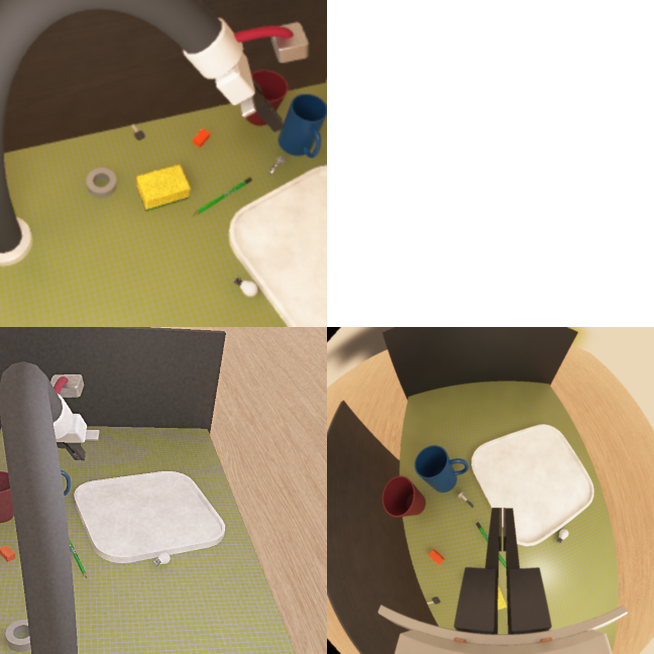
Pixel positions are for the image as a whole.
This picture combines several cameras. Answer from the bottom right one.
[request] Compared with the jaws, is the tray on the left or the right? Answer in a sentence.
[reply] To center on the tray, the arm must translate right.
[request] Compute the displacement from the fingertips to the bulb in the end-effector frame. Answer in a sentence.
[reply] My fingers reach the bulb once I move 153 millimeters to the right, 171 millimeters down and 143 millimeters forward.
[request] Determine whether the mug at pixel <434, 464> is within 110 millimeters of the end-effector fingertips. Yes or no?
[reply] No
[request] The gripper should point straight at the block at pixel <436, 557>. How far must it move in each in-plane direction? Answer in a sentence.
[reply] Before approaching the block at pixel <436, 557>, the arm must first move 160 millimeters to the left and 181 millimeters down.
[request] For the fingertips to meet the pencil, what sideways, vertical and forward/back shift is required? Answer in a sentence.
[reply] I can touch the pencil with my fingertips by moving 42 millimeters to the left, 157 millimeters down and 132 millimeters forward.
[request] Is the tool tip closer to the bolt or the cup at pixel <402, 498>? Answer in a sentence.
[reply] If you compare the bolt and the cup at pixel <402, 498>, the one nearest the gripper jaws is the bolt.
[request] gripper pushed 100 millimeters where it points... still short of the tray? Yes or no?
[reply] Yes
